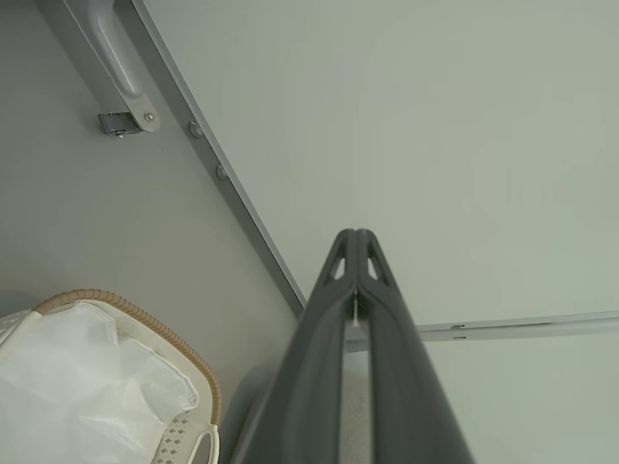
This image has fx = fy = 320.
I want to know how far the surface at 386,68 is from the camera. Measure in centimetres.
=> 49.4 cm
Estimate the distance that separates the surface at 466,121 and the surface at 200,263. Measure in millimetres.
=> 587 mm
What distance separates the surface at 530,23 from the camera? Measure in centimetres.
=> 39.5 cm
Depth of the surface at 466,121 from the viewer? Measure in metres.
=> 0.505 m
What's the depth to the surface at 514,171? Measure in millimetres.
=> 529 mm
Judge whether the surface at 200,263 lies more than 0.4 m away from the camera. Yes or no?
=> yes
